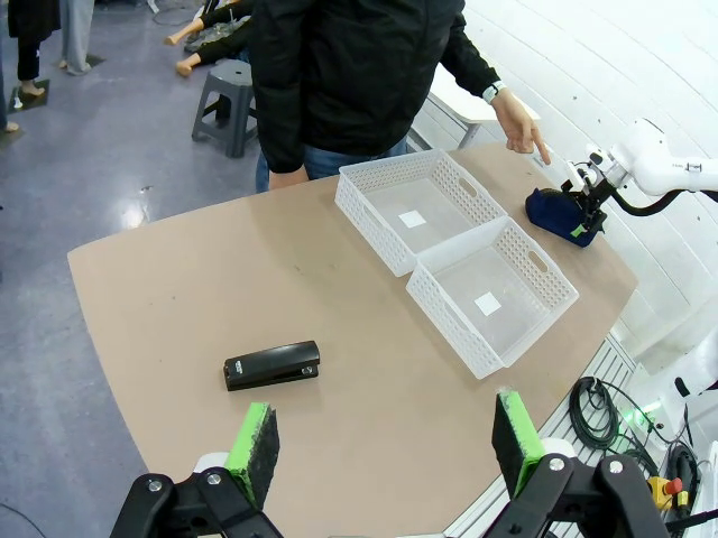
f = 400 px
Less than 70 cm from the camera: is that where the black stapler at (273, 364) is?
Yes
